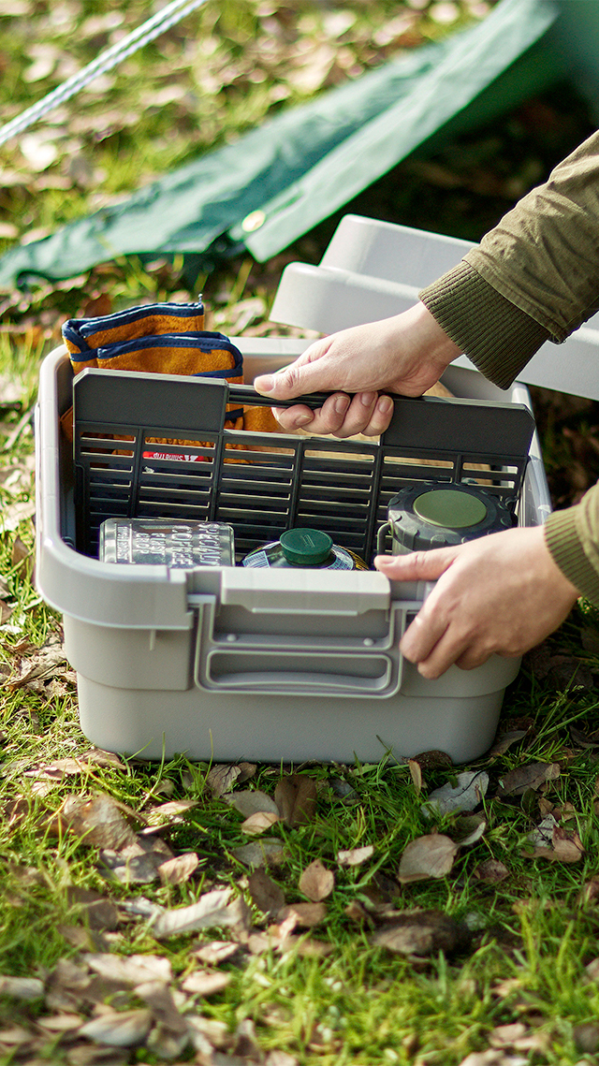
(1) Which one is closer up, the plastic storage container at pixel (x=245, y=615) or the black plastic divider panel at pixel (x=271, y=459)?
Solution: The plastic storage container
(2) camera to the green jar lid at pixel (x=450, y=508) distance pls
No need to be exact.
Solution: 1.07m
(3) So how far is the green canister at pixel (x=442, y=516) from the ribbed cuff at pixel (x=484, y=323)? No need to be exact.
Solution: 0.17m
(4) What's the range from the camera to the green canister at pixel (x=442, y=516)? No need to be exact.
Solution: 1.06m
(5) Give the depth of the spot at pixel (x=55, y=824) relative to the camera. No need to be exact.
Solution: 1.05m
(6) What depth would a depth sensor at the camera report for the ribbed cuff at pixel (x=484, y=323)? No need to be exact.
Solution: 1.12m
